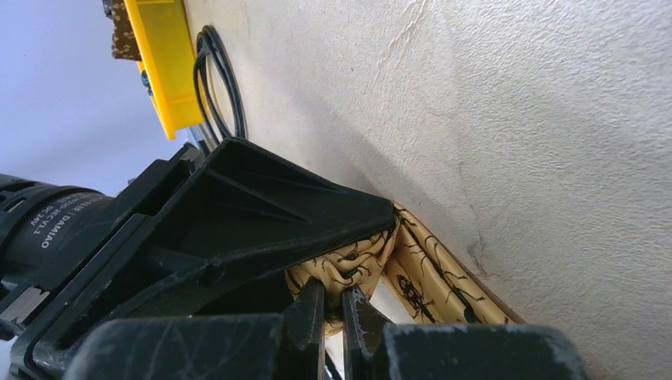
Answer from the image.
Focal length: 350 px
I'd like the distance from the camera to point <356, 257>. Roughly 14 centimetres from the viewpoint.
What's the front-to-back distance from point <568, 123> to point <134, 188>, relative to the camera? Looks like 5 centimetres.
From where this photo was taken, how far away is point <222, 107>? Roughly 41 centimetres.
